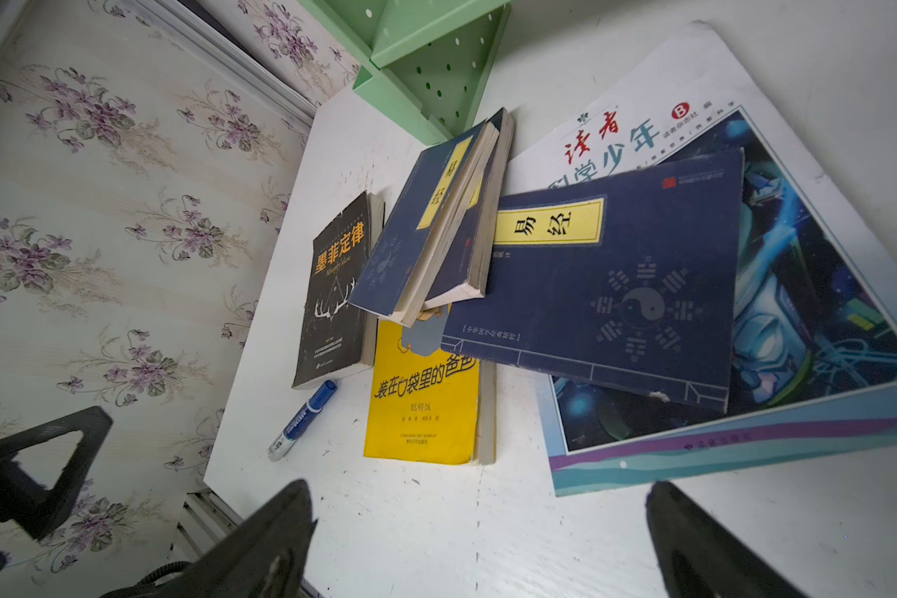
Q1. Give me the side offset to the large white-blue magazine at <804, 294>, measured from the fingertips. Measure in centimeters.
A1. 16.2 right

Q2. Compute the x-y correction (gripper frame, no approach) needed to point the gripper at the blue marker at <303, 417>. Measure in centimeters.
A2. 19.8 left and 20.8 down

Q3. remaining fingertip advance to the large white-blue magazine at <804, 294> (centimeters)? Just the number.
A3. 8.8

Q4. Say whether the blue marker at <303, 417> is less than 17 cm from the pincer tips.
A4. no

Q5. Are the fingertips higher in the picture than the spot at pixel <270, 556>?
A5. yes

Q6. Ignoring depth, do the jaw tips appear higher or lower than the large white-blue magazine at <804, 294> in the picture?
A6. lower

